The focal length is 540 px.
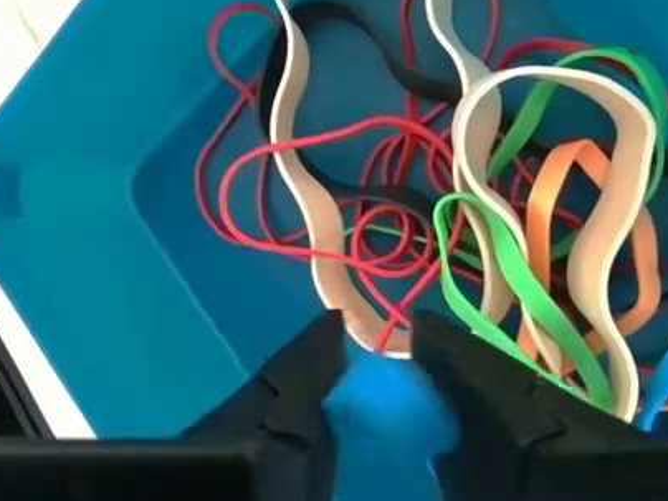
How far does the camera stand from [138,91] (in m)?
0.18

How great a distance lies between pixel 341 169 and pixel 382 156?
1.6 cm

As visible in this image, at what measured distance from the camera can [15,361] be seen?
0.869ft

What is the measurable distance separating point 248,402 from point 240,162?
13.9cm

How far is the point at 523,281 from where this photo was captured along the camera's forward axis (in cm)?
13.7

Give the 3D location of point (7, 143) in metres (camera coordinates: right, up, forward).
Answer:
(-0.103, 0.034, 0.165)

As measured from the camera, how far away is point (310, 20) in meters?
0.18

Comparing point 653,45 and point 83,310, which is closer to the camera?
point 653,45

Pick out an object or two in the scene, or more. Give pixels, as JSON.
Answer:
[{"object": "tan band", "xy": [362, 333]}]

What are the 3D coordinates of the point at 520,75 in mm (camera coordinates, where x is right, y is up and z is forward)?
(43, 41, 124)

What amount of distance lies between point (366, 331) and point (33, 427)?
0.668 ft

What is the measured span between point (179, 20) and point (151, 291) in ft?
0.32

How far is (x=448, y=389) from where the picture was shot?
0.269 feet

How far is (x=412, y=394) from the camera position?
84 mm

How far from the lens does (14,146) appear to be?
6.62 inches

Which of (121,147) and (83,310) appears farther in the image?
(121,147)

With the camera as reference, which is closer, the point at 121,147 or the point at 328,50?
the point at 328,50

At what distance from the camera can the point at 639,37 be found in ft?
0.43
